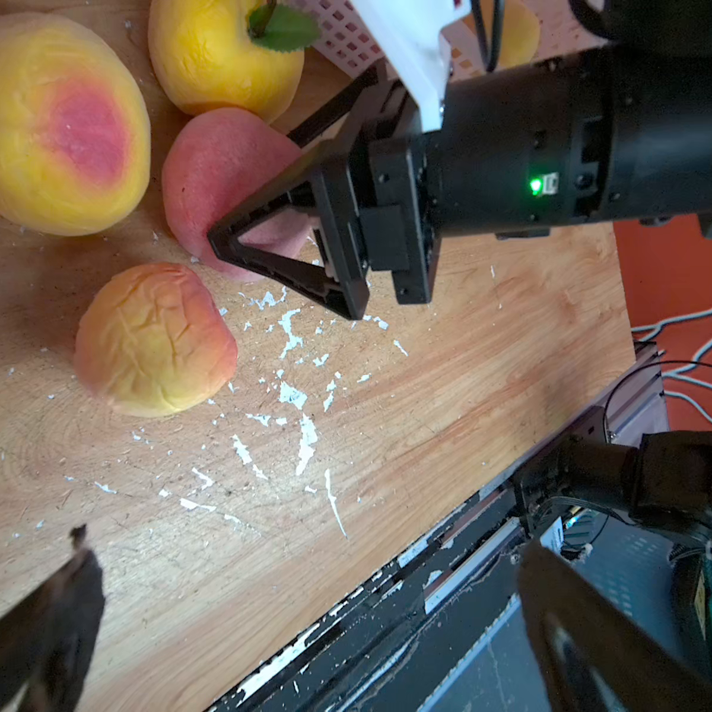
- Suppose the image were accidentally flipped horizontally. Would the yellow-orange peach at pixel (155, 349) then show up to the right or left of the leaf?
[A] right
[B] left
- [A] right
- Would the claim 'the leaf sits to the left of the yellow-orange peach from the camera's view' be a mistake?
[A] no
[B] yes
- [B] yes
